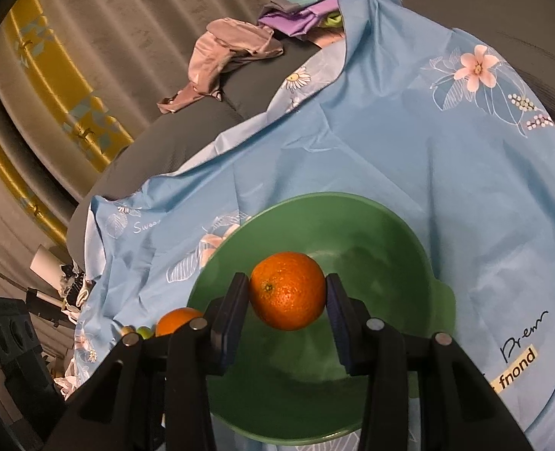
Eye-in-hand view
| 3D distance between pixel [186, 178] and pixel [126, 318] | 35.9 cm |
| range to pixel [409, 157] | 28.2 cm |
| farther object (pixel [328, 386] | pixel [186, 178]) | pixel [186, 178] |
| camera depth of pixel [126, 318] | 35.8 cm |
